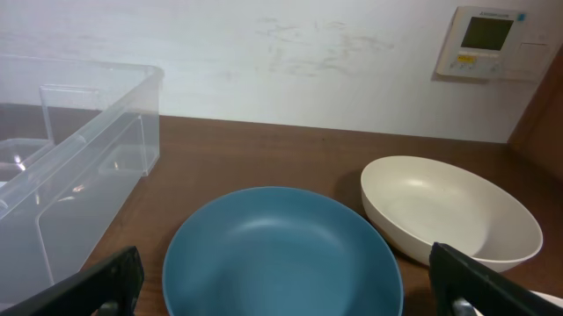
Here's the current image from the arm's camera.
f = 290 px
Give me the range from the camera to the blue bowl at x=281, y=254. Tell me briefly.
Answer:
Around 30.6 centimetres.
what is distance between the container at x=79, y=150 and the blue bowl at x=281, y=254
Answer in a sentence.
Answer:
My estimate is 21.4 centimetres.
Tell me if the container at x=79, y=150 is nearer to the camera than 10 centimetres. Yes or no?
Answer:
no
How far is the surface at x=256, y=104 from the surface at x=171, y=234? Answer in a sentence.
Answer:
I'd say 35.3 centimetres.
